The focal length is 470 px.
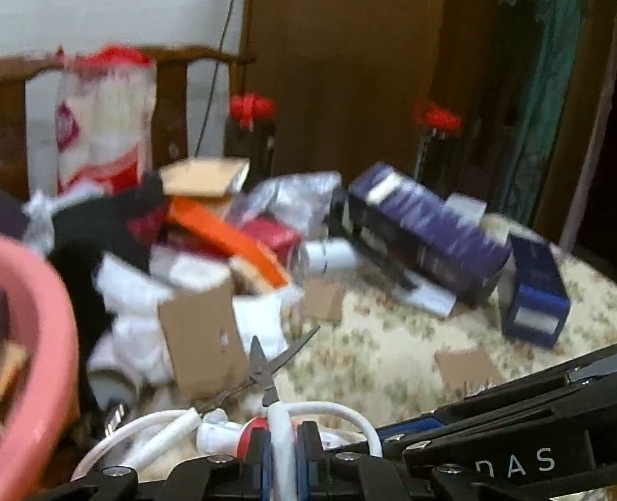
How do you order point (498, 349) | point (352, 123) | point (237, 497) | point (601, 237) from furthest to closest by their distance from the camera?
point (601, 237)
point (352, 123)
point (498, 349)
point (237, 497)

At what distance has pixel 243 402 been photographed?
0.319 meters

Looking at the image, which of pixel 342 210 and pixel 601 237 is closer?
pixel 342 210

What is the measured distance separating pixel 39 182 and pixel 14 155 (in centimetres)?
36.1

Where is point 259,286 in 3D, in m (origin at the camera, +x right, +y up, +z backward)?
(-0.046, -0.033, -0.437)

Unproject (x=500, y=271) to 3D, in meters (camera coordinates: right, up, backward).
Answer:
(0.196, -0.016, -0.456)

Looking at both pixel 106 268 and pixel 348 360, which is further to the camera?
pixel 348 360

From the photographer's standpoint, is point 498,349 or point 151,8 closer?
point 498,349

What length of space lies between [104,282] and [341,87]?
0.997m

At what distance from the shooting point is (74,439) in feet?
0.812

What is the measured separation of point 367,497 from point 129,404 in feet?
0.840

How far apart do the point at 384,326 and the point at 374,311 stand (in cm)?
2.7

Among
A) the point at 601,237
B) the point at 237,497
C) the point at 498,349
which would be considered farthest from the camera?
the point at 601,237

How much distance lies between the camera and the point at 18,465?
13.8cm

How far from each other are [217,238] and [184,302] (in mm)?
150

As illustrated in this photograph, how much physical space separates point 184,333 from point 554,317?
35.0 centimetres

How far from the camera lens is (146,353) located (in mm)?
289

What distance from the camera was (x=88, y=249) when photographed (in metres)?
0.309

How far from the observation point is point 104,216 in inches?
14.15

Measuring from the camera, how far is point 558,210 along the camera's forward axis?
1.453 metres

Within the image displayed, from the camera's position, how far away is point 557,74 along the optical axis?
1.183 m

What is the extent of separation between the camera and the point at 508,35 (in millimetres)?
993

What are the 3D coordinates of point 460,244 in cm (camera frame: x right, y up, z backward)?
(15.7, 0.9, -47.5)
